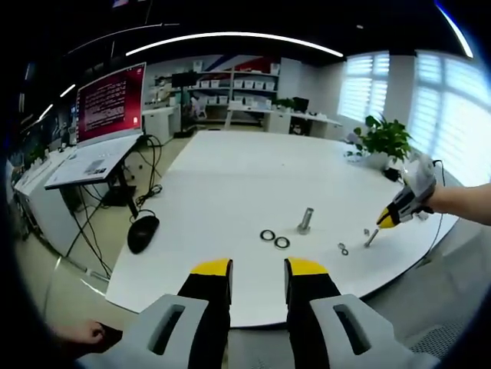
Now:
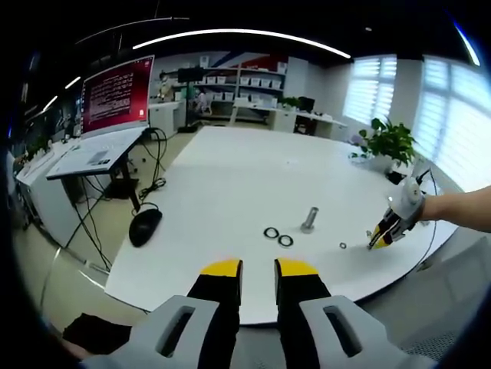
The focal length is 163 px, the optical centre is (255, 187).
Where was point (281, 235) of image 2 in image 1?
[277, 237]
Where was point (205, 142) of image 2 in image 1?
[200, 147]
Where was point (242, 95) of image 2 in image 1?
[236, 98]
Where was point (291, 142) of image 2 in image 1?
[286, 143]
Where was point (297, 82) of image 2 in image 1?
[290, 83]
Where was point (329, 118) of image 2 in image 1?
[324, 118]
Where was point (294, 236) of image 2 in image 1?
[290, 238]
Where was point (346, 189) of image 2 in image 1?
[342, 188]
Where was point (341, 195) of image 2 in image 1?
[337, 194]
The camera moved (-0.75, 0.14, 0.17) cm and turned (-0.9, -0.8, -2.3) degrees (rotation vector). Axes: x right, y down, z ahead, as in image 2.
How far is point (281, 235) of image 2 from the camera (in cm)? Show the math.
In image 1: (277, 237)
Lens distortion: small
Corrected for the turn = (277, 237) rotated by (0.9, 0.8, 2.3) degrees = (277, 235)
Shift in x = 277 - 281 = -4 px, too small to triangulate
Depth by eye ~ 36.2 cm
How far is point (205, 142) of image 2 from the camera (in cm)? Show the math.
In image 1: (200, 147)
Lens distortion: small
Corrected for the turn = (200, 147) rotated by (0.9, 0.8, 2.3) degrees = (204, 142)
Shift in x = 204 - 205 = -1 px, too small to triangulate
Depth by eye ~ 84.3 cm
